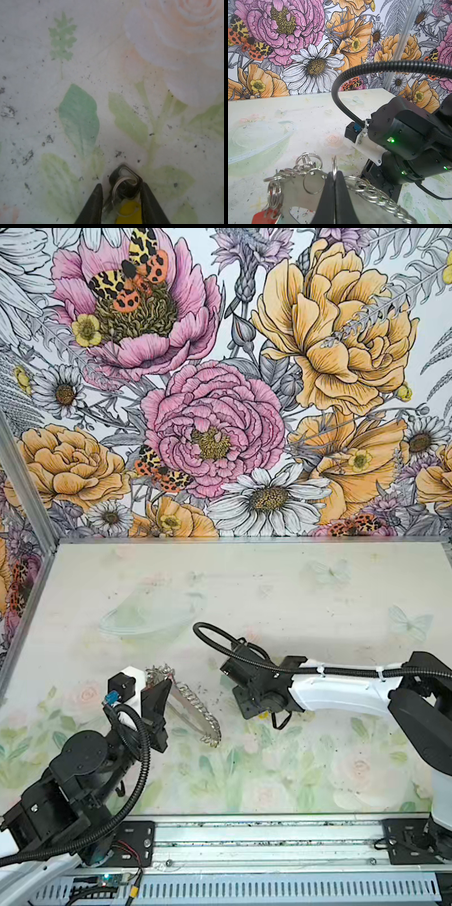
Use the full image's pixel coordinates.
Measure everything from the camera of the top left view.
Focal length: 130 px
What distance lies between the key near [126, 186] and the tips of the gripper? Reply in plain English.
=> Straight-line range from the fingertips to the key near [126, 186]: 7 mm.
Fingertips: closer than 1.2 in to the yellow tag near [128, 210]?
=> Yes.
